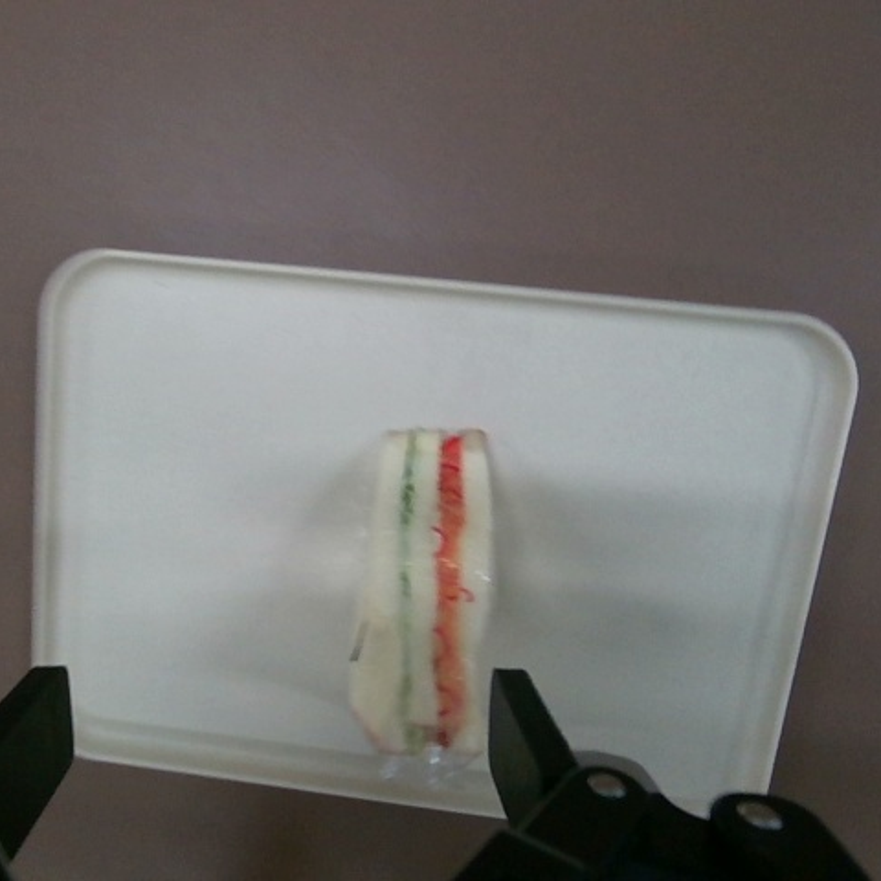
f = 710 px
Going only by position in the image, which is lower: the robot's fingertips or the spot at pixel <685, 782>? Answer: The spot at pixel <685, 782> is lower in the image.
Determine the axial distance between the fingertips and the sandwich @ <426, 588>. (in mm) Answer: 129 millimetres from the fingertips.
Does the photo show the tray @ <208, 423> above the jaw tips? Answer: Yes.
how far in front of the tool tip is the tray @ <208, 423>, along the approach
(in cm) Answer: 20 centimetres more.
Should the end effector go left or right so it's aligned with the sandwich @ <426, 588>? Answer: My answer: right.
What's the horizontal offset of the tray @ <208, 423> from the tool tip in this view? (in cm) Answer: Roughly 5 centimetres to the left for the tray @ <208, 423>.
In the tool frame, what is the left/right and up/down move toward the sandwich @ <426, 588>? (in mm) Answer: The sideways and vertical offset from the gripper's axis to the sandwich @ <426, 588> is 49 millimetres to the right and 27 millimetres down.
